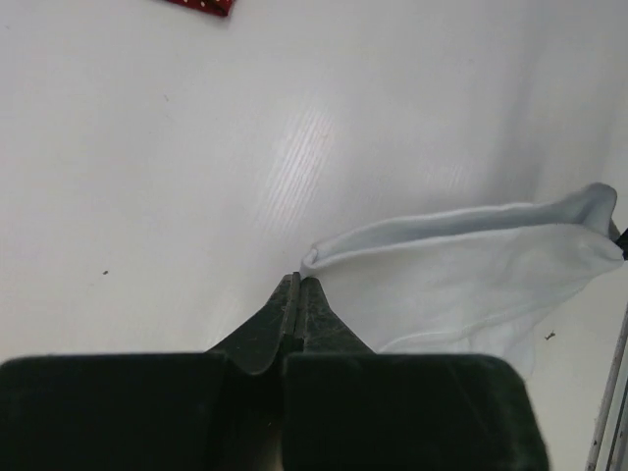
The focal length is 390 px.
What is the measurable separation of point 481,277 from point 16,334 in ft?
1.263

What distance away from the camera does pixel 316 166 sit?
36.6cm

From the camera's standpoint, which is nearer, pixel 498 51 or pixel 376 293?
pixel 376 293

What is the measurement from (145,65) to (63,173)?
4.93 inches

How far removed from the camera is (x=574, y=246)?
28.0 cm

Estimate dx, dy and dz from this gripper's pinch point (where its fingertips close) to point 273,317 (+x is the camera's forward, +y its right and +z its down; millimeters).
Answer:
(-50, -5, 3)

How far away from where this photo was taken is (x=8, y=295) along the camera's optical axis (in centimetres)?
32.2

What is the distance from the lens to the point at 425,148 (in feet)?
1.252

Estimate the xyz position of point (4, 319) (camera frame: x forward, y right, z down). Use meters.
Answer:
(0.320, -0.263, 0.066)

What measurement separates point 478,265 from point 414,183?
0.383ft

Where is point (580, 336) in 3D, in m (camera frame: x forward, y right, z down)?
(0.381, 0.265, 0.095)

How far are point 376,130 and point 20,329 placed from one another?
0.364 m

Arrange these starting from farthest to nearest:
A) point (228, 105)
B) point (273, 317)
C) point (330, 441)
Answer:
point (228, 105) > point (273, 317) > point (330, 441)

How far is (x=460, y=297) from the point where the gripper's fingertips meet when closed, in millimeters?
202

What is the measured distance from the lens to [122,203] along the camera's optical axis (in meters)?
0.342

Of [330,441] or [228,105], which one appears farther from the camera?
[228,105]

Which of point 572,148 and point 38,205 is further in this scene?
point 572,148

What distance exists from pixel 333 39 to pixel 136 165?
22.8 cm

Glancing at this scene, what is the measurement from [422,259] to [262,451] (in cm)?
24.0

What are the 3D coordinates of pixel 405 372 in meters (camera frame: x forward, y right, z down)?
(0.033, 0.008, 0.011)

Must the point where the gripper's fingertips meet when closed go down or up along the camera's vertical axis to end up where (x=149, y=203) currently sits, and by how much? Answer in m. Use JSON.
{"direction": "up", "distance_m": 0.050}

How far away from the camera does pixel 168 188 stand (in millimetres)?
348

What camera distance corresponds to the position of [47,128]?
0.341 metres

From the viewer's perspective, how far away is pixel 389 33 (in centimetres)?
39.3

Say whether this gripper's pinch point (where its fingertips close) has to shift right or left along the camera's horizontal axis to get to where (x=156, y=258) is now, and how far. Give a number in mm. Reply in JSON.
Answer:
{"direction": "left", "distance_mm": 136}

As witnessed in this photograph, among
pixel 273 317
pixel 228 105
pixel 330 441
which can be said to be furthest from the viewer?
pixel 228 105

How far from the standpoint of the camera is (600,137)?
16.14 inches
